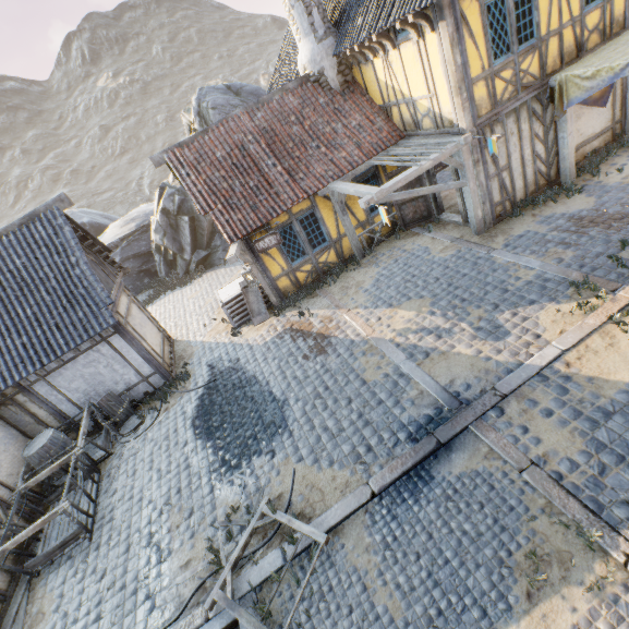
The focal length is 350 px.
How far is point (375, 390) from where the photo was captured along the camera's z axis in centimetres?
764

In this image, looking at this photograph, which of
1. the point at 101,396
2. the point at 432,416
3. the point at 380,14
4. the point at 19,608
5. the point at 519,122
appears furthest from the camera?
the point at 101,396

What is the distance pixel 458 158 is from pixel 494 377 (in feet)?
19.8

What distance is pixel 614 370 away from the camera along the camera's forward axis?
581cm

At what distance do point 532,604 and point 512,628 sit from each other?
0.36 m

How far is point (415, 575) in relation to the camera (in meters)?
4.91

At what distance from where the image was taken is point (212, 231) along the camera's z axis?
18995 mm

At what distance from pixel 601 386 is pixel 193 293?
15732mm

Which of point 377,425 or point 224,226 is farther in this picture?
point 224,226

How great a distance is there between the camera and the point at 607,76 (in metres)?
7.95

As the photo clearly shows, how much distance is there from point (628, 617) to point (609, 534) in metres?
0.80

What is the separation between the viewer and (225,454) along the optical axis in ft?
26.6

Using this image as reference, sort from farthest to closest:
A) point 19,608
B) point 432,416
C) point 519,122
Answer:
point 519,122 > point 19,608 > point 432,416

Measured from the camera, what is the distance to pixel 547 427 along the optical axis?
18.3 feet

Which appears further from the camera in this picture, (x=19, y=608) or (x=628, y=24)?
(x=628, y=24)

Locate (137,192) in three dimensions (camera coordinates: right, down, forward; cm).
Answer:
(-2400, -1661, 4704)

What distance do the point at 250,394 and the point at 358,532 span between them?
4.66m

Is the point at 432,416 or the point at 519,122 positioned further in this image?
the point at 519,122

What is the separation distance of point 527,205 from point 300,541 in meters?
10.6

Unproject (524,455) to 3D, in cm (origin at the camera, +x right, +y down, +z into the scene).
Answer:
(324, 216, 542)

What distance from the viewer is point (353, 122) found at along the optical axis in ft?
37.0

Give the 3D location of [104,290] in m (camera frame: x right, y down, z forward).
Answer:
(-5.66, -0.65, 9.37)

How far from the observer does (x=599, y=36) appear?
922 cm
